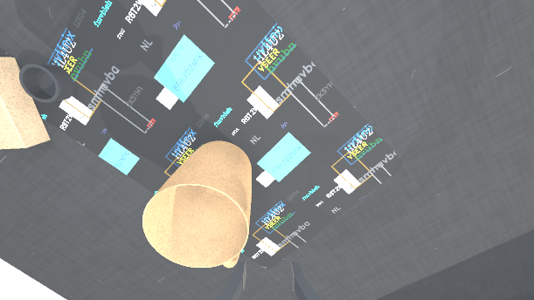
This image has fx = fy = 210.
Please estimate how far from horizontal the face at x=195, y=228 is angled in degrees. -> 89 deg
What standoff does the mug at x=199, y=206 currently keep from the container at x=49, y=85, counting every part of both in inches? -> 6 inches
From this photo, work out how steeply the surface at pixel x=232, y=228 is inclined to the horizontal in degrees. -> 89 deg
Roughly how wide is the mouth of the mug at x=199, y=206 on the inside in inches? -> 3 inches
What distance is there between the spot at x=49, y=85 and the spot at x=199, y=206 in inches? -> 8 inches
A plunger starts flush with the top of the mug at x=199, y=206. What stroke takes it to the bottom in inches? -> 4 inches
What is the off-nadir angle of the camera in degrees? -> 21 deg
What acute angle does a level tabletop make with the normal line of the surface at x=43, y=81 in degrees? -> 89 deg
